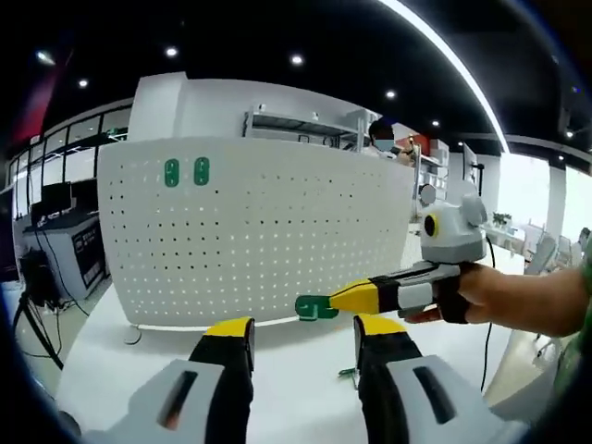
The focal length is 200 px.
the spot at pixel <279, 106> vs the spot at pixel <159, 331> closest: The spot at pixel <159, 331>.
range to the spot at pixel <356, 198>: 39.6 centimeters.
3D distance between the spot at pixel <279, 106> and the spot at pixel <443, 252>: 300.3 centimeters.
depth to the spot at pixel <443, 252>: 15.8 centimeters.
